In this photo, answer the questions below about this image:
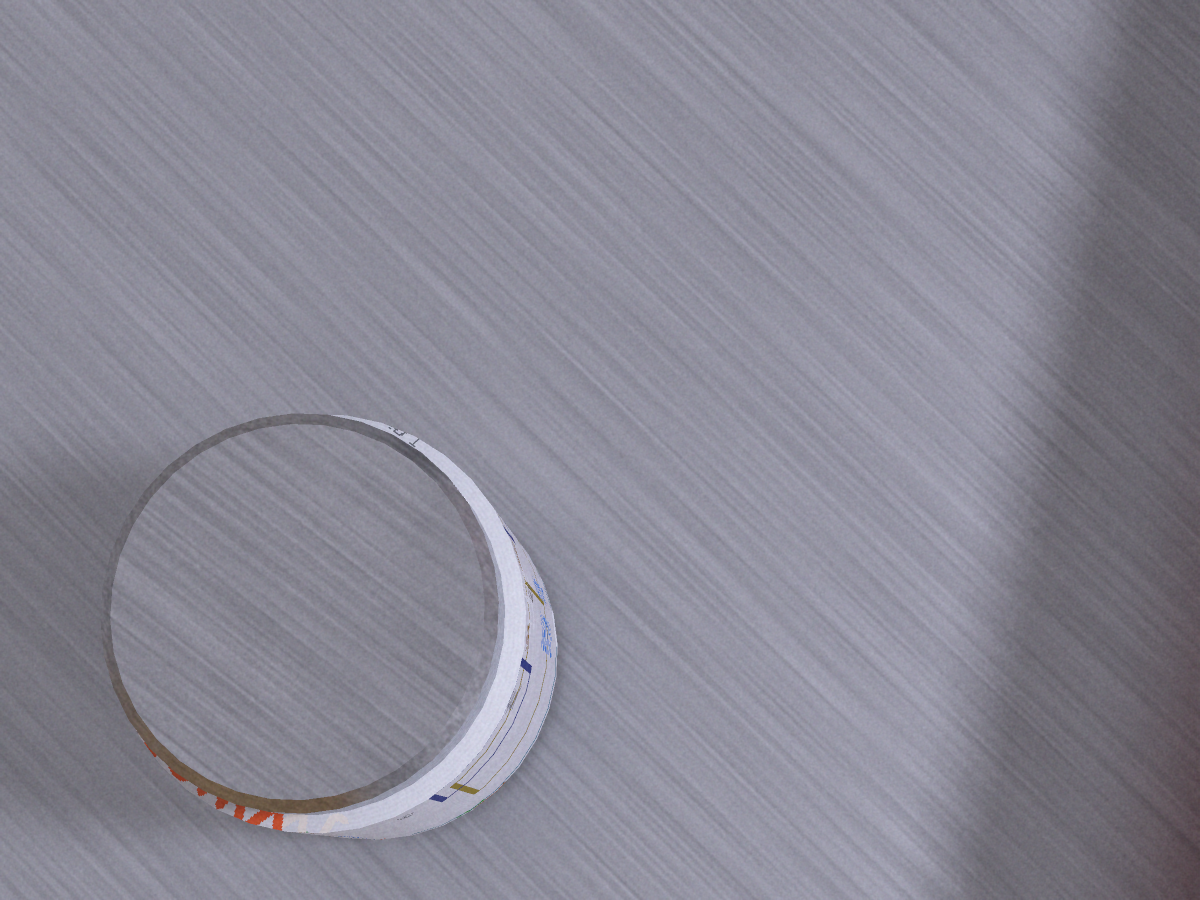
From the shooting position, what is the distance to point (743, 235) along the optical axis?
56.5cm

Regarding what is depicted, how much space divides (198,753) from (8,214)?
0.156 meters

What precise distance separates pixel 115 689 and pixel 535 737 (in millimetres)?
104

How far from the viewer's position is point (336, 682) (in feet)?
1.510

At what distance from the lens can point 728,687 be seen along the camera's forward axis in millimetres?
553

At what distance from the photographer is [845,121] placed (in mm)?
567

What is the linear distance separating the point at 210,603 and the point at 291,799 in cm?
3.3

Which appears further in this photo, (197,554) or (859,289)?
(859,289)

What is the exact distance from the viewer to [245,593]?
0.463 meters

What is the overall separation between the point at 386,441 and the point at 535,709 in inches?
3.08

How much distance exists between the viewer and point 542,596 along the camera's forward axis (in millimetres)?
530

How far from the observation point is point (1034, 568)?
55.3 centimetres

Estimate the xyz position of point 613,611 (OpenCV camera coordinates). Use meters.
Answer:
(0.003, 0.030, 0.557)

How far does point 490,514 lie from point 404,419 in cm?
8.6

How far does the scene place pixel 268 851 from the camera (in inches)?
21.81

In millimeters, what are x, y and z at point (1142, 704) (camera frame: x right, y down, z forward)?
(100, 47, 548)

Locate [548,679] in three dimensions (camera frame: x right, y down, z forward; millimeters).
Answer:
(-9, 41, 534)

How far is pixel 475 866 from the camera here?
21.70 inches

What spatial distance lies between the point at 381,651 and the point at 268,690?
0.019 metres

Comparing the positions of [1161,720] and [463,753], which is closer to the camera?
[463,753]

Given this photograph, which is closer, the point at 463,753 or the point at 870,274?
the point at 463,753
